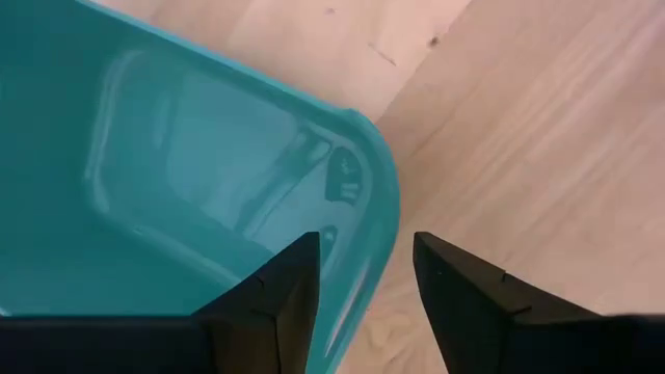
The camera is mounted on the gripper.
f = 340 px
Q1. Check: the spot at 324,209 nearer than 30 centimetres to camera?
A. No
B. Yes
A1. B. Yes

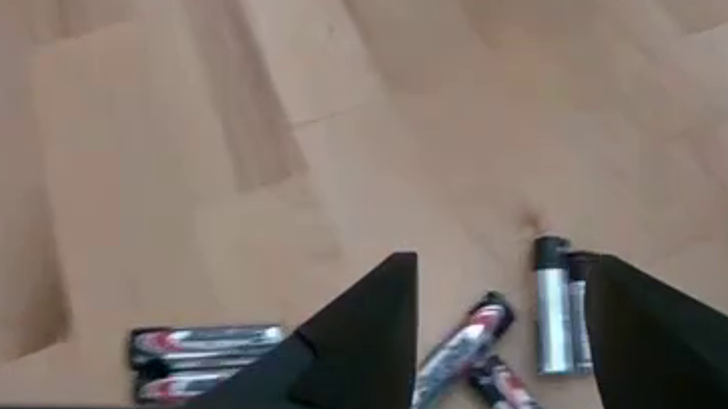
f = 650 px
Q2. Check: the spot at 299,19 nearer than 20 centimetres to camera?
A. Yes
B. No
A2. B. No

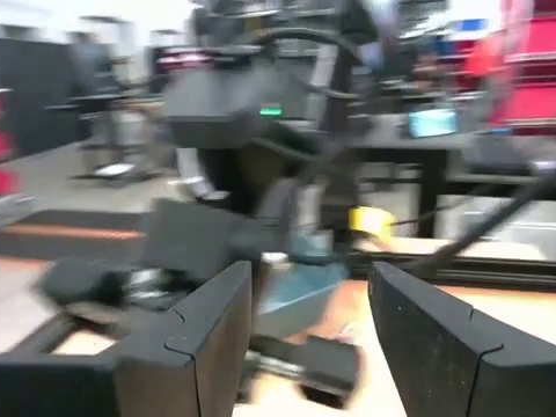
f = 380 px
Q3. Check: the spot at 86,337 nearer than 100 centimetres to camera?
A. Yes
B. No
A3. A. Yes

